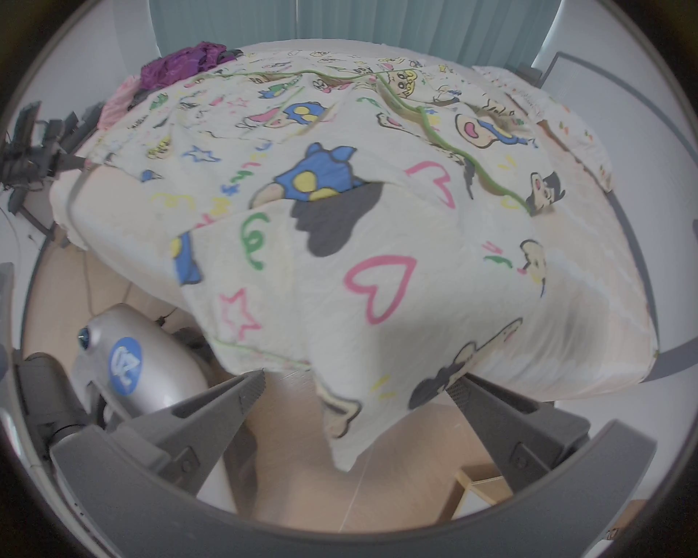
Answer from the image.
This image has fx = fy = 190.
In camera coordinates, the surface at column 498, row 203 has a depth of 0.085 m.
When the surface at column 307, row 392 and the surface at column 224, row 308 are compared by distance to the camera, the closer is the surface at column 224, row 308.
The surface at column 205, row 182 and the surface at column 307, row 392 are 0.467 m apart.
